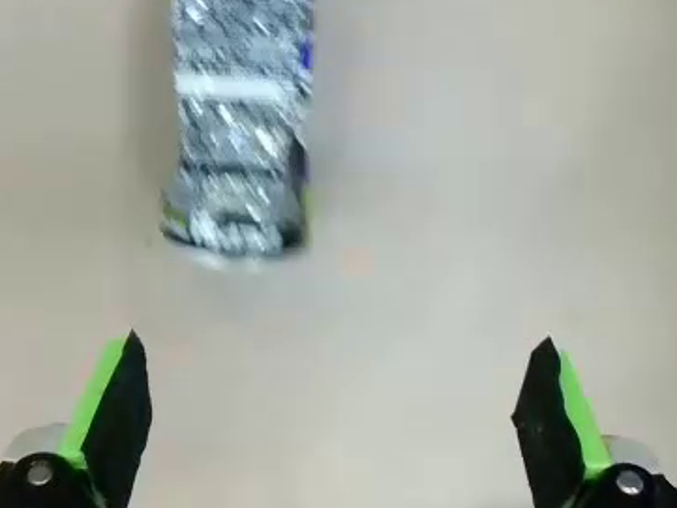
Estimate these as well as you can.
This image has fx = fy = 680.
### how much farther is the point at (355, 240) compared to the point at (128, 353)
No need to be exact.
~11 centimetres

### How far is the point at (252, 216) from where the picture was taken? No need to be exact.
~19 centimetres

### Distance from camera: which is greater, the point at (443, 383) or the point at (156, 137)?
the point at (443, 383)

